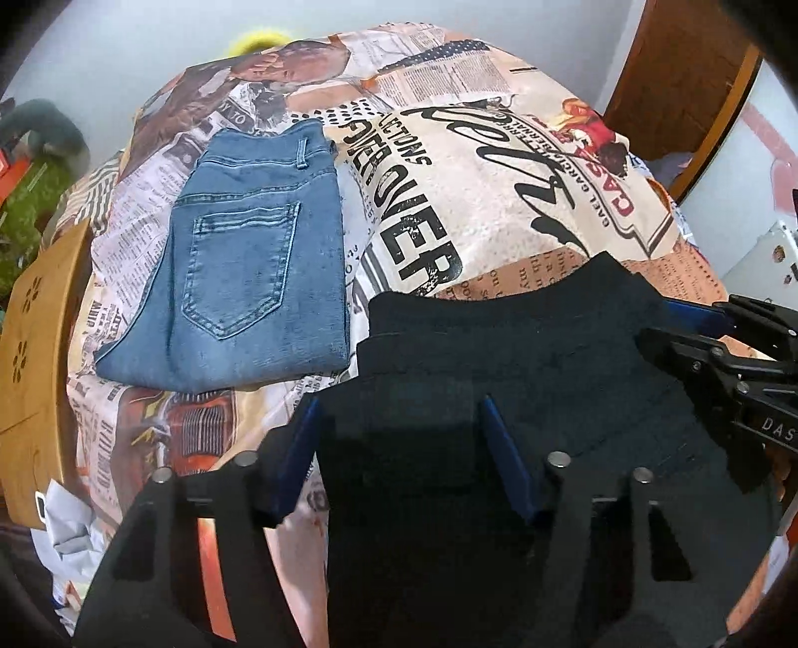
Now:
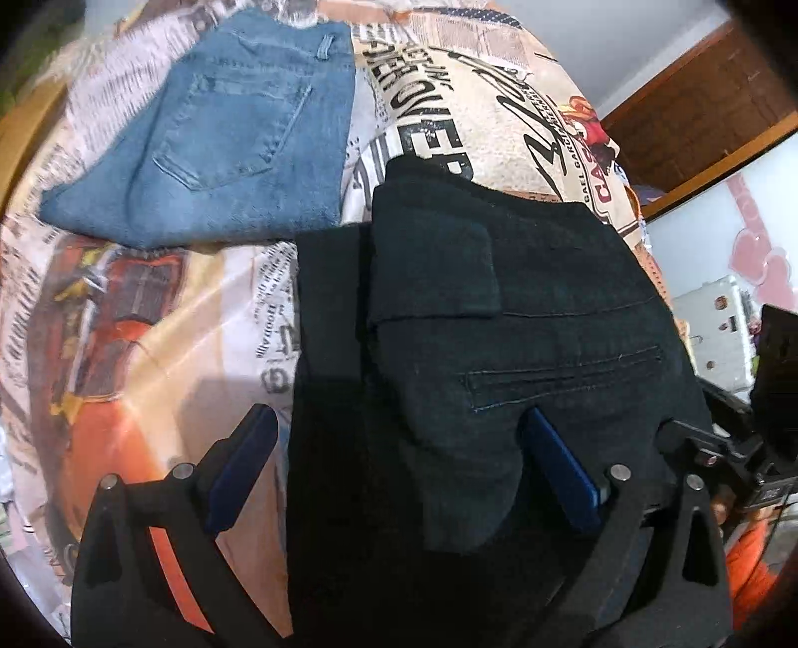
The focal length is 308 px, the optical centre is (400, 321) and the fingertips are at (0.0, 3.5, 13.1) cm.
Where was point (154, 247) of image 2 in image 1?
[203, 391]
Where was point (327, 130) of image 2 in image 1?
[322, 252]
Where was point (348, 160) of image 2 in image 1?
[350, 274]
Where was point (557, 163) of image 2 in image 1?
[561, 199]
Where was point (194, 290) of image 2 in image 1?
[246, 424]
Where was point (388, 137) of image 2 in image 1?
[375, 247]
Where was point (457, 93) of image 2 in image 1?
[433, 167]
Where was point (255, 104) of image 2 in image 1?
[254, 238]
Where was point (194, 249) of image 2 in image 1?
[237, 389]
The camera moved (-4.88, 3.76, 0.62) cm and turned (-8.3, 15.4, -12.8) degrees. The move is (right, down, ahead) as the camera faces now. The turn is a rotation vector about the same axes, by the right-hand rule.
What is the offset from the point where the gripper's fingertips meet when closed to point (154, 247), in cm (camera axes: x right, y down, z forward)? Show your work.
Match in image 1: (203, 391)
Lens distortion: too large to triangulate
Estimated depth ≈ 15.1 cm
Right of the camera ≈ -16.3 cm
Down from the camera ≈ -4.9 cm
Offset = (right, down, depth) - fingertips = (-16.3, -4.9, 15.1) - (0.0, 3.5, 13.1) = (-16.3, -8.4, 2.0) cm
Between the fingers? no
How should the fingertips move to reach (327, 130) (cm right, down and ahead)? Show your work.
Match in image 1: (322, 252)
Lens distortion: too large to triangulate
Estimated depth ≈ 19.4 cm
Right of the camera ≈ -5.5 cm
Down from the camera ≈ -14.3 cm
Offset = (right, down, depth) - fingertips = (-5.5, -14.3, 19.4) - (0.0, 3.5, 13.1) = (-5.5, -17.8, 6.3) cm
Between the fingers? no
